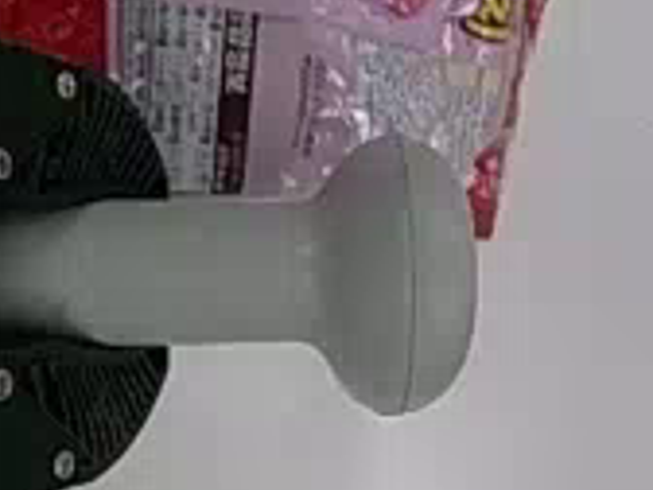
Of the point at <312, 153> and the point at <627, 344>, the one nearer the lens is the point at <312, 153>.
As the crow flies, the point at <503, 379> to the point at <627, 344> is 9.5 cm.
The point at <503, 379> is farther from the camera than the point at <289, 192> by 11.8 cm.
From the viewpoint of this photo, the point at <328, 106> is 27.3 cm away.
The camera depth at the point at <332, 165> is 28.1 cm.
Along the camera's viewing axis, the point at <491, 250> is 39.4 cm out.
A straight line from the point at <328, 106> to the point at <289, 192> would be 3.0 cm long.
